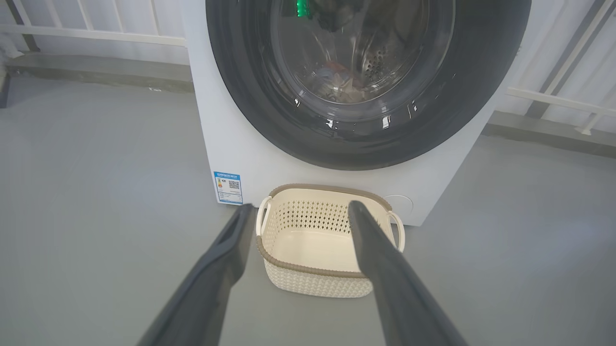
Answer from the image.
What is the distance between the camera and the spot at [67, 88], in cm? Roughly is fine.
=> 110 cm
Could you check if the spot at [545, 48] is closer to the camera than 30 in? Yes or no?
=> No
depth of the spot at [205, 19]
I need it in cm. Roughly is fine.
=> 38 cm
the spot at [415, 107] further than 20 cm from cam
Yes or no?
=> Yes
